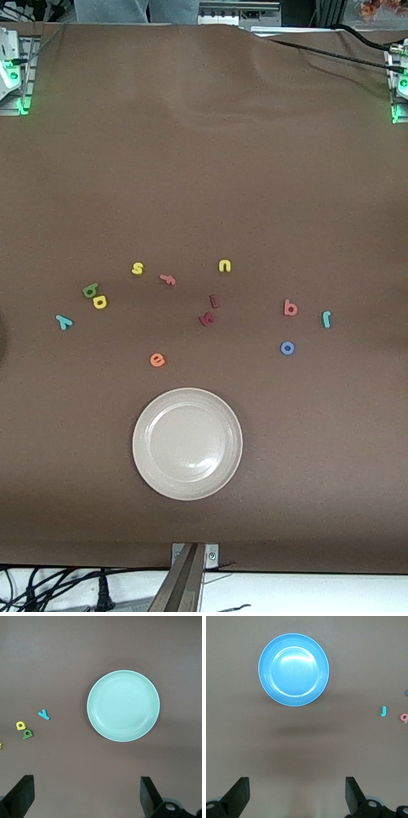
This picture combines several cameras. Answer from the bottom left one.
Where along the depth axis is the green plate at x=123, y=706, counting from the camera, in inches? Roughly 20.3 in.
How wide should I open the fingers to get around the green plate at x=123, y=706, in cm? Approximately 20.1 cm.
